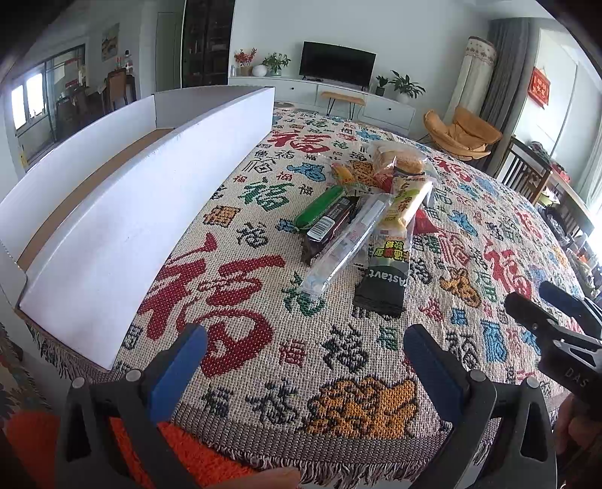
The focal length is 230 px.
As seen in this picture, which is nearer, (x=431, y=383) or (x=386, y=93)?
(x=431, y=383)

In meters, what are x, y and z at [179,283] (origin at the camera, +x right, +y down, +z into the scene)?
(-0.108, 0.021, 0.180)

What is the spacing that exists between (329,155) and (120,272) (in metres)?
0.365

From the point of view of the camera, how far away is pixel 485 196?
0.419 m

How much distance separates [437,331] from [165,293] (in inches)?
9.59

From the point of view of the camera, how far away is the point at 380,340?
171mm

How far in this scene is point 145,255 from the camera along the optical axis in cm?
15.7

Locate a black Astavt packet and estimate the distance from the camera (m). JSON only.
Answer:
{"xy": [383, 286], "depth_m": 0.194}

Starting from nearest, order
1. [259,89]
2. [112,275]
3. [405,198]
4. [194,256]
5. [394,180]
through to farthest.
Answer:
[112,275]
[194,256]
[405,198]
[394,180]
[259,89]

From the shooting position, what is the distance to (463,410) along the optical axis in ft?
0.159

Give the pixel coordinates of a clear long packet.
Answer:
(346, 248)

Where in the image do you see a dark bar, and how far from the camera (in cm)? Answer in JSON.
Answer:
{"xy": [328, 230], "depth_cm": 21.5}

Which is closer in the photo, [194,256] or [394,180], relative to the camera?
[194,256]

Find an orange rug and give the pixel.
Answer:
[195, 459]

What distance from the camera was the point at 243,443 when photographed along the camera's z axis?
108 mm

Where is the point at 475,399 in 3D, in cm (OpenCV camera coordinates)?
(5.4, 4.4, 4.8)

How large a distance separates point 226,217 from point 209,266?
6.8 cm

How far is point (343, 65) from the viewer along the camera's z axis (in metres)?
2.013

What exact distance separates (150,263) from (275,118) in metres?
0.498

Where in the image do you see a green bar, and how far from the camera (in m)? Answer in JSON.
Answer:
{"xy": [320, 207], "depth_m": 0.241}

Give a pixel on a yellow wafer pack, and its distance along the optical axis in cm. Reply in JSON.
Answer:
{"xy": [406, 199], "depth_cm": 22.5}

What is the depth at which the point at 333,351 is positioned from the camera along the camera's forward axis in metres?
0.161

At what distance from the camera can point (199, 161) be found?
0.206 metres
